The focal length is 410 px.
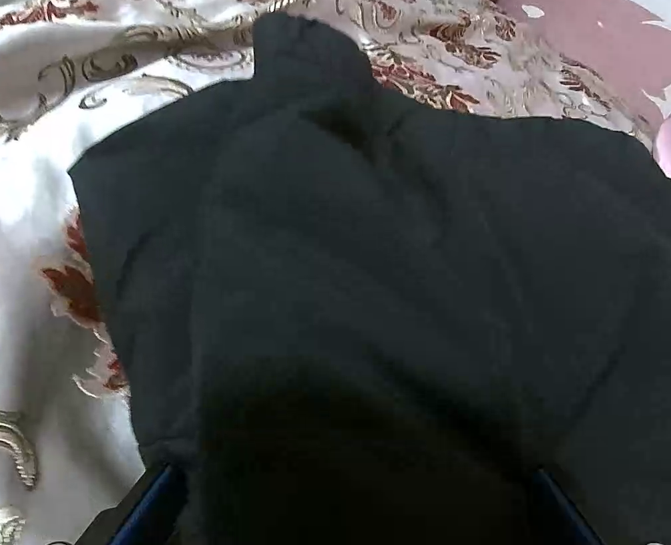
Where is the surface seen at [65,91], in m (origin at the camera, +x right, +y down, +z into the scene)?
(-0.163, -0.119, 0.194)

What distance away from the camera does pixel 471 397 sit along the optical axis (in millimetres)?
98

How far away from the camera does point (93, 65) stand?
204 mm

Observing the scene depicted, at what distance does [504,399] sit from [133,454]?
0.368 ft

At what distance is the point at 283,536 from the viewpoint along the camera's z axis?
0.252ft

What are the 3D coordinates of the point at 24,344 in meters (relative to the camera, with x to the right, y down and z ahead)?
(-0.099, 0.017, 0.101)

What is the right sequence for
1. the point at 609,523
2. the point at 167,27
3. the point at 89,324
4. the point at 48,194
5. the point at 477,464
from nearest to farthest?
1. the point at 609,523
2. the point at 477,464
3. the point at 89,324
4. the point at 48,194
5. the point at 167,27

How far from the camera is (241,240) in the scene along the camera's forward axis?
0.364 ft

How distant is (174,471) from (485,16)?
91.2 centimetres

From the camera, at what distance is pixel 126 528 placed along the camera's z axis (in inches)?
2.63

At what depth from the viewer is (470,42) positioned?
0.62 metres

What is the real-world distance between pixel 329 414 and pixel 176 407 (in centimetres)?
4.3

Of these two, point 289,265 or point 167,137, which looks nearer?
point 289,265

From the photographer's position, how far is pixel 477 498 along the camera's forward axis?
0.282 ft

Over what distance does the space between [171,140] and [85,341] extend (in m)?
0.08

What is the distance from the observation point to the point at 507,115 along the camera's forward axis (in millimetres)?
436

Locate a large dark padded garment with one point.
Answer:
[396,232]

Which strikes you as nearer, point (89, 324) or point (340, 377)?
point (340, 377)
